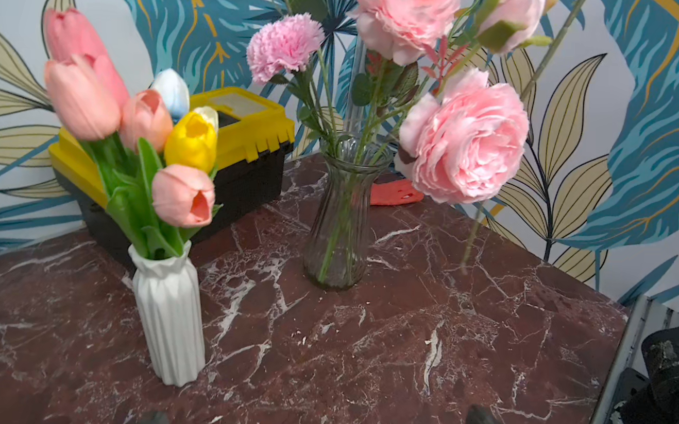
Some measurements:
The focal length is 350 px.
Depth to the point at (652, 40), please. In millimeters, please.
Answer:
577 mm
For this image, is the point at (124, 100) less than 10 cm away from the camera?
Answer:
no
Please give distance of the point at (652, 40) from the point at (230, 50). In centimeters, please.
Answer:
70.6 cm
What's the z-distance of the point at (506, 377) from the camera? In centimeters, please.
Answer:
49.1 cm
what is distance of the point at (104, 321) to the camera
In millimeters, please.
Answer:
439 mm
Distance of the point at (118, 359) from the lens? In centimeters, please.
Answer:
40.3 cm
